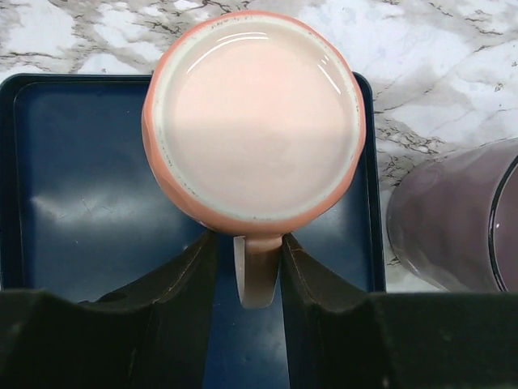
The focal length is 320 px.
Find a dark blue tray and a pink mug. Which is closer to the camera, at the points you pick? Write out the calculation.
Dark blue tray: pixel (89, 222), depth ≈ 18.4 cm
Pink mug: pixel (254, 113), depth ≈ 10.8 cm
Depths: 10.8 < 18.4
Closer: pink mug
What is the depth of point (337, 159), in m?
0.112
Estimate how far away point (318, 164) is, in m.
0.110
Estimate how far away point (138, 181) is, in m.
0.188
